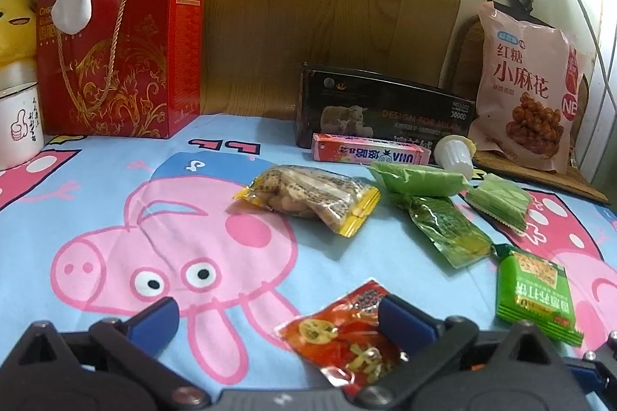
Q1. What's the distance to the white jelly cup @ x=455, y=153 from the camera position?
A1. About 29.5 cm

Q2. Which is the more distant of the pink candy box @ x=369, y=151 and the cartoon-pig cloth @ x=112, y=206?
A2. The pink candy box

Q3. Please tell me whether the black box @ x=382, y=108 or the red snack packet @ x=339, y=339 is farther from the camera.
A3. The black box

Q4. Camera-wise, the yellow packet @ x=309, y=198 or the red gift box @ x=121, y=57, which is closer?
A4. The yellow packet

Q5. Give me the range from the camera to the large pink bag @ x=527, y=91.
A5. About 32.5 cm

